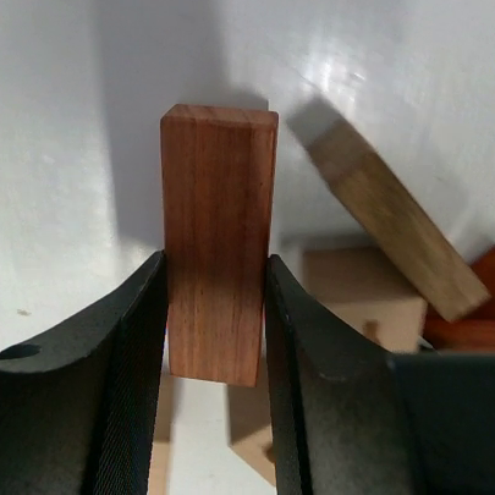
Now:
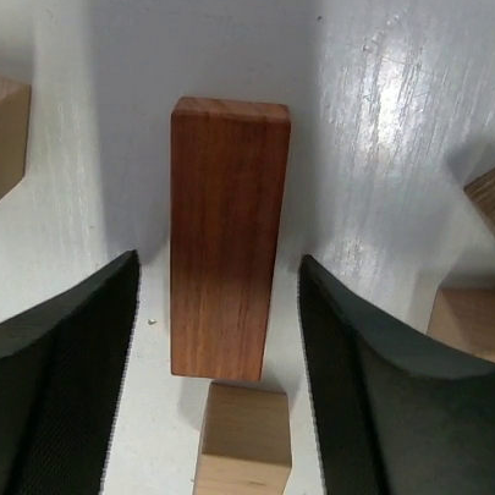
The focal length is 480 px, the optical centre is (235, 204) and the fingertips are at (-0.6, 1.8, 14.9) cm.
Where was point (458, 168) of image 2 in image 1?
[299, 129]
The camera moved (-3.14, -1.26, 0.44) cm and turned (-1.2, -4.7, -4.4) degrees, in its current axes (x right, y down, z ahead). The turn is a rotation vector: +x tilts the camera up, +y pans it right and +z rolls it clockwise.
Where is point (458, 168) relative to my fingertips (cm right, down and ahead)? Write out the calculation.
In image 1: (299, 129)
Lens distortion: small
Without the rotation = (299, 129) rotated by (1.2, 4.7, 4.4) degrees = (346, 124)
Shift in x = 346 - 458 = -112 px
Pixels from centre = 346 - 235 = 111 px
Depth = (focal length * move right - pixels from centre * move ahead) / shift = (480 * (-3.14) - 111 * 0.44) / (-112) = (-1507.2 - 48.84) / (-112) = -1556.04 / (-112) = 13.9 cm
Right of the camera = (x - centre x) * depth / focal length = (458 - 235) * 13.9 / 480 = 6.5 cm
Down from the camera = (y - centre y) * depth / focal length = (168 - 204) * 13.9 / 480 = -1.0 cm
From the fingertips = (right, down, depth) - fingertips = (6.5, -1.0, 13.9) - (-0.6, 1.8, 14.9) = (7.1, -2.8, -1.0) cm
Would the fingertips close on that exact spot? no
